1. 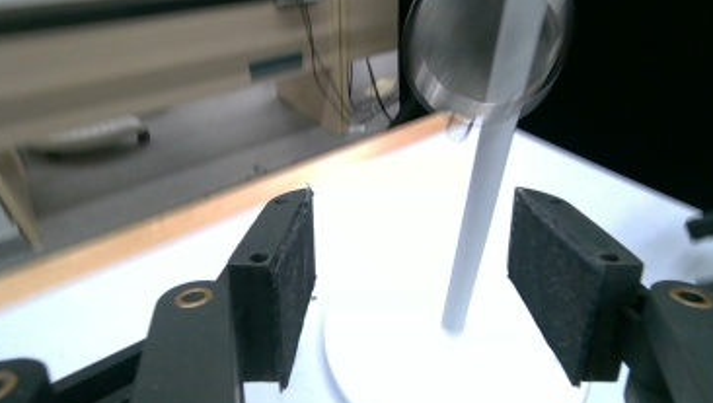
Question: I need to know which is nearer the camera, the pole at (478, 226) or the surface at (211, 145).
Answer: The pole at (478, 226).

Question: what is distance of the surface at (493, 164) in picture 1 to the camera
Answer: About 0.206 m.

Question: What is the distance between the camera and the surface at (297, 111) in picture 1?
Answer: About 2.136 m.

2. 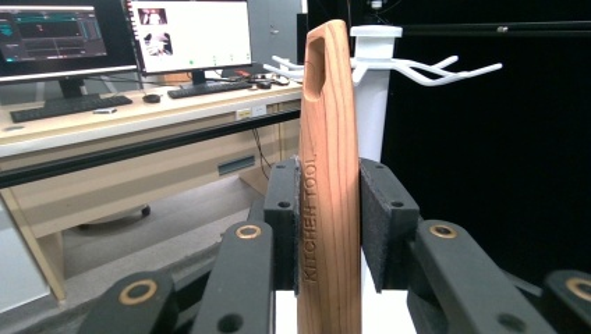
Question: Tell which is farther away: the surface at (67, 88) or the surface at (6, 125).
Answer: The surface at (67, 88).

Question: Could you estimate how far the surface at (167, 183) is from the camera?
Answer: About 1.471 m.

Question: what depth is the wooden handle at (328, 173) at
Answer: About 0.092 m.

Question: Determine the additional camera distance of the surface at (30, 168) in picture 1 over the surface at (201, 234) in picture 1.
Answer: About 1.273 m.

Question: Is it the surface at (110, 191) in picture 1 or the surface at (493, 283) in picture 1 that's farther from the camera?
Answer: The surface at (110, 191) in picture 1.

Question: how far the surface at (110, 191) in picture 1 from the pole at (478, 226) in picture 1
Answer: About 1.693 m.

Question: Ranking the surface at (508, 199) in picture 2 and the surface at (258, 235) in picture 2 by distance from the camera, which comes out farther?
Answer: The surface at (508, 199) in picture 2.

